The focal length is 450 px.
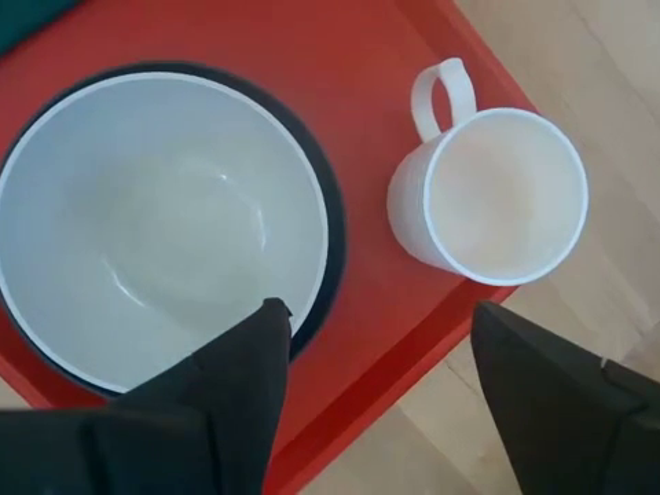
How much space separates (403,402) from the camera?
31.2 cm

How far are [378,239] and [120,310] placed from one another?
6.48 inches

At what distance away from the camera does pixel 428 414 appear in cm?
31.5

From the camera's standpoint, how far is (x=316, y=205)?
216 millimetres

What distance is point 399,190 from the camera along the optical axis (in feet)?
0.867

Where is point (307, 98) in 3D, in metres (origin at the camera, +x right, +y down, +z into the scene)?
(-0.015, -0.099, 0.293)

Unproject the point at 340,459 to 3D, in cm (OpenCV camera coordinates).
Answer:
(0.7, 14.7, 30.6)

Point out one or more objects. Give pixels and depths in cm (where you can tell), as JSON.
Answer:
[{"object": "white mug", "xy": [502, 193], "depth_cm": 24.7}, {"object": "dark plate", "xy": [332, 205]}]

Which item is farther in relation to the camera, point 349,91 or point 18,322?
point 349,91

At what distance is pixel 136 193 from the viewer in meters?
0.247

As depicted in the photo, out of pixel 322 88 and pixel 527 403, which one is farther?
pixel 322 88

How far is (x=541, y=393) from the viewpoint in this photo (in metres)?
0.074

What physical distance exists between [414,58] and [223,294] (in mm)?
202

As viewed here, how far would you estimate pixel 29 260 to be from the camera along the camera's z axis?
0.208 meters

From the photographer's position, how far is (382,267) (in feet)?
1.000

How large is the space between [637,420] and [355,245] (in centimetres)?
24.9

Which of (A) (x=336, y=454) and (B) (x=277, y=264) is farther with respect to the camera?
(A) (x=336, y=454)

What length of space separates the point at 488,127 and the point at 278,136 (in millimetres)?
107
